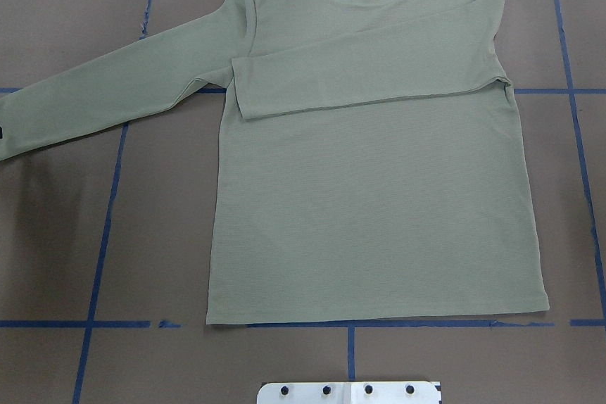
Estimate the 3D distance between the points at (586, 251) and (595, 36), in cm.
41.8
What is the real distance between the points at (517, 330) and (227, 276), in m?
0.459
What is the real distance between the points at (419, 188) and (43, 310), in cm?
61.9
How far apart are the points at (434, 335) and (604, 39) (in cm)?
63.5
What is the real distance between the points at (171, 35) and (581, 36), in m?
0.782
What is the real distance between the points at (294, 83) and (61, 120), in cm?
41.4
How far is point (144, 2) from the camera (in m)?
0.967
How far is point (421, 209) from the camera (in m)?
0.820
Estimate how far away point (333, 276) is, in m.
0.783
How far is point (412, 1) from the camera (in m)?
0.969
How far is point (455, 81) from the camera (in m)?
0.902
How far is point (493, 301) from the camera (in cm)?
76.6
